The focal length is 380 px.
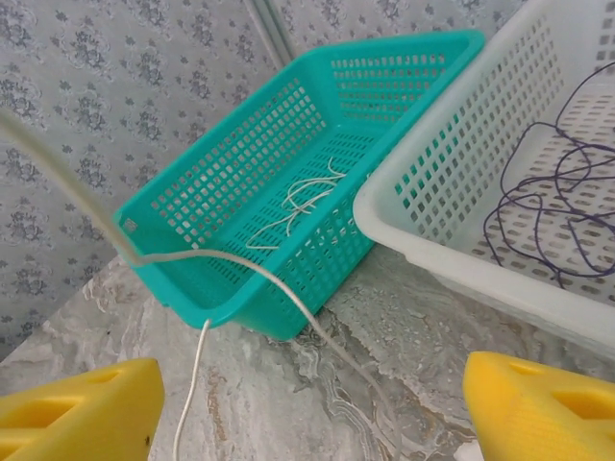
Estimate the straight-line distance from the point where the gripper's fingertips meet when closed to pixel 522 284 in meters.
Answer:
0.126

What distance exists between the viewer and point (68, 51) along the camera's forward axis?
0.509m

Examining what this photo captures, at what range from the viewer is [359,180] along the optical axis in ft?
0.872

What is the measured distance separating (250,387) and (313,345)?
65mm

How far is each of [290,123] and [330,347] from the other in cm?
30.9

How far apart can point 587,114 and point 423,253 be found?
0.282 metres

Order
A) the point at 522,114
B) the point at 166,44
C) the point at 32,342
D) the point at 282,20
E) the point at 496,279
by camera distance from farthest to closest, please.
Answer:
the point at 282,20 > the point at 166,44 > the point at 32,342 > the point at 522,114 > the point at 496,279

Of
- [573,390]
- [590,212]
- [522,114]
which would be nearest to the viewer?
[573,390]

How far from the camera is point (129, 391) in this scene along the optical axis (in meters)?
0.079

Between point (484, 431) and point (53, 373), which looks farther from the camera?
point (53, 373)

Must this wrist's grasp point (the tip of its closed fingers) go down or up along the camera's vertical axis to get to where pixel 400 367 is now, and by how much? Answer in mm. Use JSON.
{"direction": "down", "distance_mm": 66}

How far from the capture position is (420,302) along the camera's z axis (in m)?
0.306

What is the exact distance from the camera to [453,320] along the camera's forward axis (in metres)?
0.285

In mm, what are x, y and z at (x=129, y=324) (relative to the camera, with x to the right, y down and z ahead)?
(-212, 110, 441)

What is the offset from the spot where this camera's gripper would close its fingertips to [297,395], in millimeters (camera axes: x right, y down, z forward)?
(-10, 95, 203)

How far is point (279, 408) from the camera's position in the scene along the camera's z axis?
29.5cm

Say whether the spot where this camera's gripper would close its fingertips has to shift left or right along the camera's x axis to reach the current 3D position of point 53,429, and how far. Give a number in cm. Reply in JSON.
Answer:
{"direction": "left", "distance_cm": 4.2}

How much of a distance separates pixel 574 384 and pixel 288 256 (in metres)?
0.184

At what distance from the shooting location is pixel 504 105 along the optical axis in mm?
329

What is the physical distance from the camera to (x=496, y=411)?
80 millimetres

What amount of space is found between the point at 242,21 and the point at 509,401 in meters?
0.740

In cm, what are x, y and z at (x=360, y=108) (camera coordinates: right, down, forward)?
(6.8, -16.2, 49.2)

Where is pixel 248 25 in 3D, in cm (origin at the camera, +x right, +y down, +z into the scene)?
(-11.0, -37.4, 67.8)

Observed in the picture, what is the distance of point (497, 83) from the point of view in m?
0.319

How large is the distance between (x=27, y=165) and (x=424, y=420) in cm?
57.6

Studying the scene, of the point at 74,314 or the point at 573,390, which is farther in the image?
the point at 74,314

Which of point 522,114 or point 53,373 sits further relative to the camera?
point 53,373
